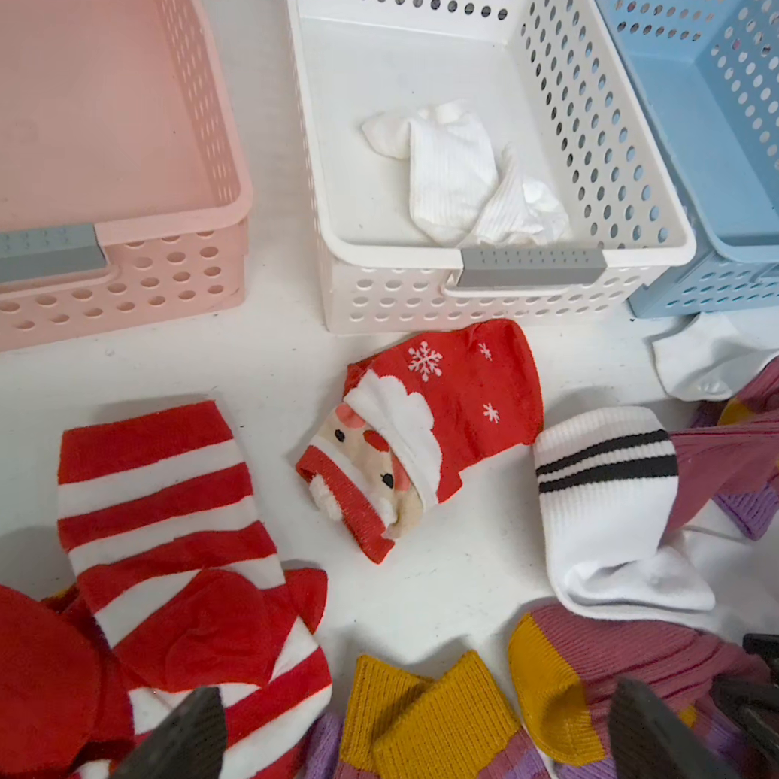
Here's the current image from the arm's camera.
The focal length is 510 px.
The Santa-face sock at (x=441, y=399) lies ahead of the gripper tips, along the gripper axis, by 20 cm.
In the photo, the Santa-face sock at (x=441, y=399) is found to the right of the gripper.
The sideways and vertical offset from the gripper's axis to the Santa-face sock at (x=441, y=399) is 1 cm right and 3 cm down.
